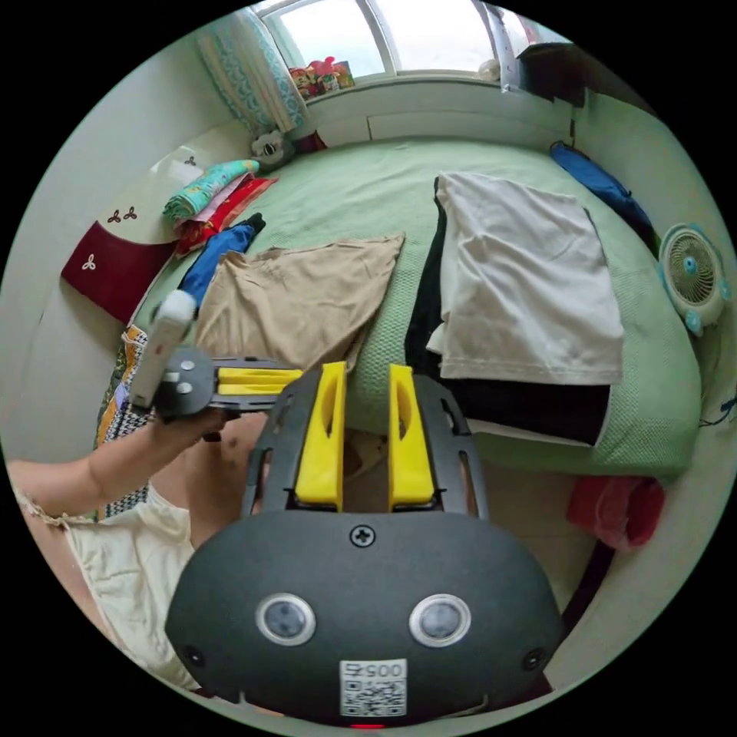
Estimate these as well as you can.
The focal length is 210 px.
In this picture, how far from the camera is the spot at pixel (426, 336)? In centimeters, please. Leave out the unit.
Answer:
23.0
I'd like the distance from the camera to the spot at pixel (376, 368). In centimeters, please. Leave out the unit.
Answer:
29.7
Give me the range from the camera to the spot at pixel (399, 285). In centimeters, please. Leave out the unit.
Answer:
33.5
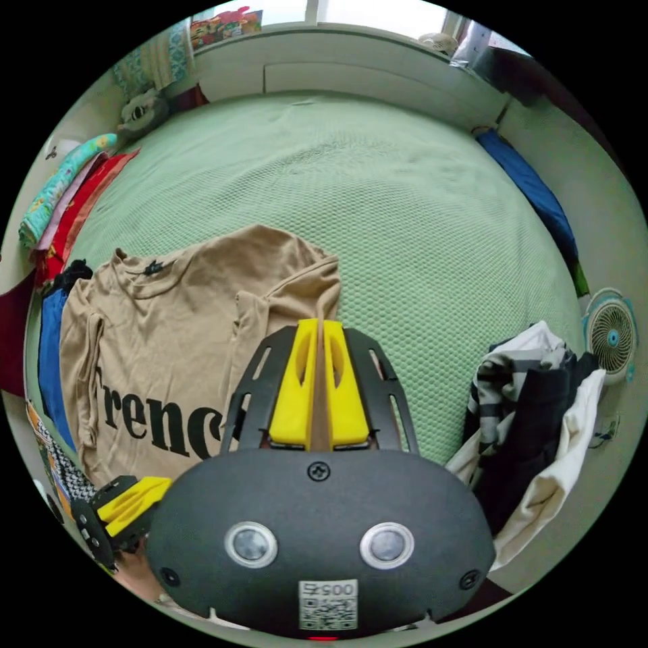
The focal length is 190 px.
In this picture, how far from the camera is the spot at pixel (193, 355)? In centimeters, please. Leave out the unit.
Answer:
16.7
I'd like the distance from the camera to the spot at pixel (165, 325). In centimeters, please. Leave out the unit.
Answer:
17.2
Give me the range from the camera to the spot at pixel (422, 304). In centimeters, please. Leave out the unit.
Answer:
18.9
